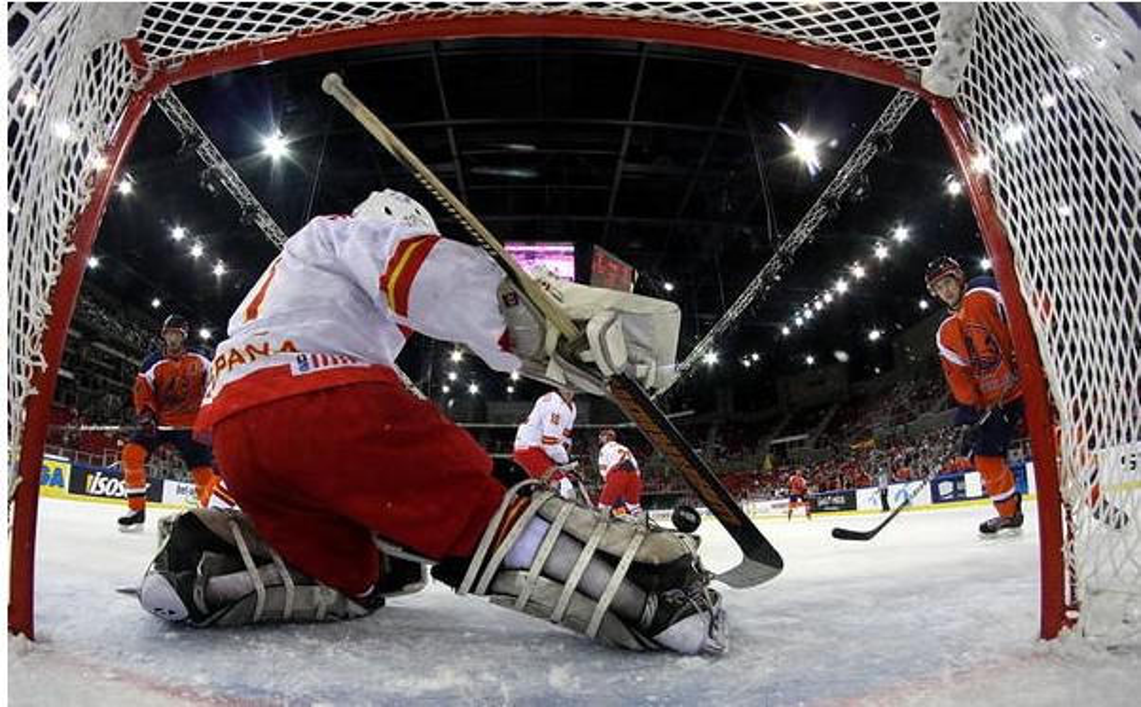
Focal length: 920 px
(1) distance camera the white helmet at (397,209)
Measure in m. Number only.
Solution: 2.681
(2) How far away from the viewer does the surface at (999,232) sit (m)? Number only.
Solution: 2.285
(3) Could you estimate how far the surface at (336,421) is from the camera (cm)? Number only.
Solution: 222.7
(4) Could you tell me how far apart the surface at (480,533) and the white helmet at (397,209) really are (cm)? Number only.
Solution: 100.7
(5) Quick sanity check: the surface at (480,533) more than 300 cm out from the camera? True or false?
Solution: False
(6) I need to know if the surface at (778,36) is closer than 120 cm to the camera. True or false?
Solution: False
